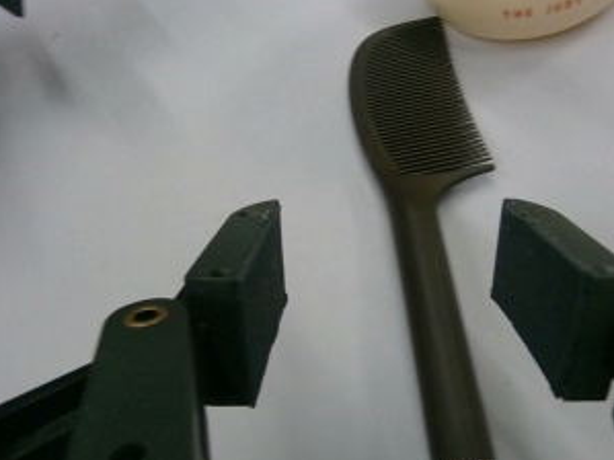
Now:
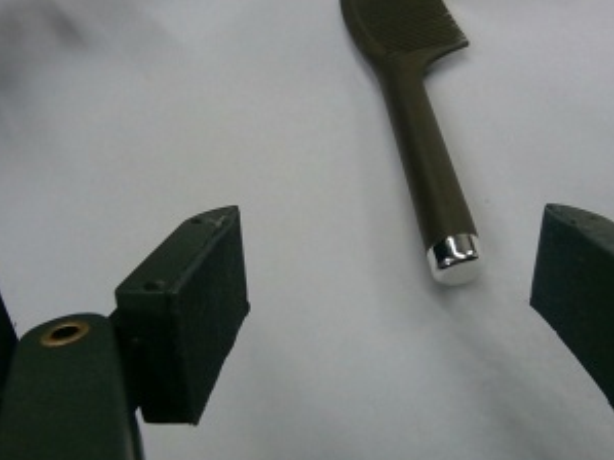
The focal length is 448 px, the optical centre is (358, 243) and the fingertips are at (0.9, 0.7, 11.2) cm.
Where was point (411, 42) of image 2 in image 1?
[427, 158]
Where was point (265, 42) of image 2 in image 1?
[264, 127]
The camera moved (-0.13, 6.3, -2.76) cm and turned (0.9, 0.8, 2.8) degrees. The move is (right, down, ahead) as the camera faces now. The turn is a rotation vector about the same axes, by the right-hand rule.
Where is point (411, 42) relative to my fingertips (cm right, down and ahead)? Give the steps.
Match in image 1: (427, 158)
Lens distortion: small
Corrected for the turn = (427, 158) rotated by (-0.9, -0.8, -2.8) degrees = (416, 162)
Disparity in y = 162 − 42 = 120 px
Pixels from centre = 162 − 243 = -81 px
Depth = (focal length × move down − pixels from centre × move ahead) / disparity = (448 × 6.3 − (-81) × (-2.76)) / 120 = (2822.4 − 223.56) / 120 = 2598.84 / 120 = 21.7 cm
Right of the camera = (x − centre x) × depth / focal length = (411 − 358) × 21.7 / 448 = 2.6 cm
Down from the camera = (y − centre y) × depth / focal length = (42 − 243) × 21.7 / 448 = -9.7 cm
From the fingertips = (right, down, depth) − fingertips = (2.6, -9.7, 21.7) − (0.9, 0.7, 11.2) = (1.7, -10.4, 10.5) cm
Is that point where the fingertips would close? no
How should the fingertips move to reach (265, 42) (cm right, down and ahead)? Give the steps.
Match in image 1: (264, 127)
Lens distortion: small
Corrected for the turn = (264, 127) rotated by (-0.9, -0.8, -2.8) degrees = (252, 139)
Disparity in y = 139 − 42 = 97 px
Pixels from centre = 139 − 243 = -104 px
Depth = (focal length × move down − pixels from centre × move ahead) / disparity = (448 × 6.3 − (-104) × (-2.76)) / 97 = (2822.4 − 287.04) / 97 = 2535.36 / 97 = 26.1 cm
Right of the camera = (x − centre x) × depth / focal length = (265 − 358) × 26.1 / 448 = -5.4 cm
Down from the camera = (y − centre y) × depth / focal length = (42 − 243) × 26.1 / 448 = -11.7 cm
From the fingertips = (right, down, depth) − fingertips = (-5.4, -11.7, 26.1) − (0.9, 0.7, 11.2) = (-6.3, -12.4, 14.9) cm
Is that point where the fingertips would close? no
